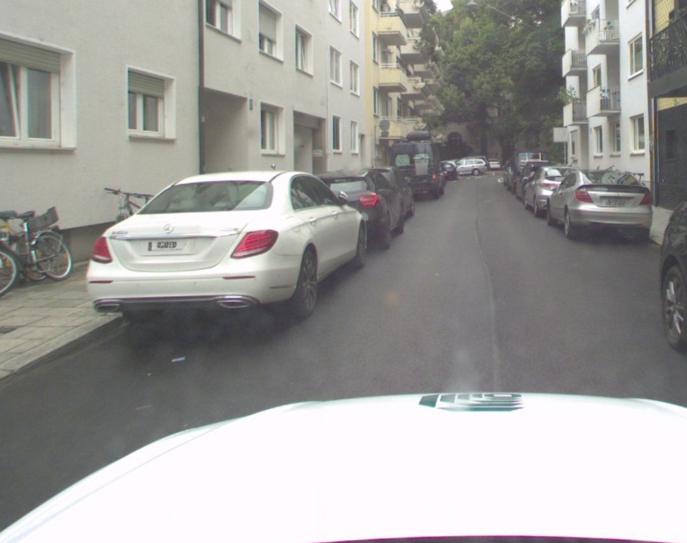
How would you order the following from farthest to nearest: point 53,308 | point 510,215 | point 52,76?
point 510,215, point 52,76, point 53,308

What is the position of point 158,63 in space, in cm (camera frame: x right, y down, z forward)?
(-344, -388, 1215)

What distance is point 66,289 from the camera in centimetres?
854

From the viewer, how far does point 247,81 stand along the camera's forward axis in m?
16.2

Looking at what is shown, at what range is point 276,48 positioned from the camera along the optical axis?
1885 cm

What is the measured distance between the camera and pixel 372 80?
31.6 meters

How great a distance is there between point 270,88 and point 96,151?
8062 mm

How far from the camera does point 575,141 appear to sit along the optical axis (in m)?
34.4

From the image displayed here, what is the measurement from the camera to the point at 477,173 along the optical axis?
53.2m

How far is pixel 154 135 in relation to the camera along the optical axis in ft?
41.7

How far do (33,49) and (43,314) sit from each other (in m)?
4.41

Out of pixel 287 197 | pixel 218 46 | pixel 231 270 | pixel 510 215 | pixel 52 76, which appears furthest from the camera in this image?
pixel 510 215

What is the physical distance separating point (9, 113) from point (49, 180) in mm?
1625

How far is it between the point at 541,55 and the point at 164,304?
40.9m

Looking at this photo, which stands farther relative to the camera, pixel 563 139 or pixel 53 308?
pixel 563 139

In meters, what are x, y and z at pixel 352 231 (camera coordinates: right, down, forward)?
(0.15, -0.53, 8.56)

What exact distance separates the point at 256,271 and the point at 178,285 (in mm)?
640

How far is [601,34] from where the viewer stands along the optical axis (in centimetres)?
2446

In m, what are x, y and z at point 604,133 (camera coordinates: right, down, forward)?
(11.31, -5.75, 25.27)

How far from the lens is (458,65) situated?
6628 centimetres

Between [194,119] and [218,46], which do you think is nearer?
[194,119]

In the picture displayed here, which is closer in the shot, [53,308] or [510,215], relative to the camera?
[53,308]

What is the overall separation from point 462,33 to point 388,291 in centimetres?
6565
